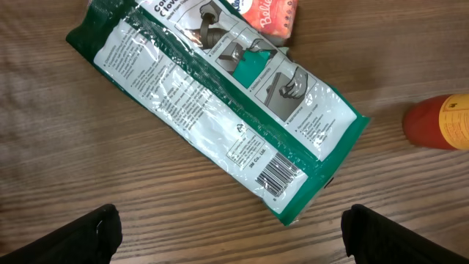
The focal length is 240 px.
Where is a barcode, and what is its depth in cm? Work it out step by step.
Pixel: (277, 175)
Edges: (266, 189), (289, 161)
Size in the image = √((289 − 266)² + (189 − 161)²) = 36 px
Physical size ≈ 3.6 cm
Distance from the camera = focal length × physical size / size in the image = 240 × 3.6 / 36 = 24.0 cm
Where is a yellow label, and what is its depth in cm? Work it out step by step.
Pixel: (455, 107)
Edges: (453, 94), (453, 147)
Size in the image = 147 − 94 = 53 px
Physical size ≈ 5.3 cm
Distance from the camera = focal length × physical size / size in the image = 240 × 5.3 / 53 = 24.0 cm
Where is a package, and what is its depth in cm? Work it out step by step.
Pixel: (271, 123)
Edges: (177, 131), (258, 33)
Size in the image = √((258 − 177)² + (131 − 33)²) = 127 px
Physical size ≈ 12.0 cm
Distance from the camera = focal length × physical size / size in the image = 240 × 12.0 / 127 = 22.7 cm
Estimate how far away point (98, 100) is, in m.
0.244
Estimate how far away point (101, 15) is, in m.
0.220
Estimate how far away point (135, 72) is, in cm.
22.1
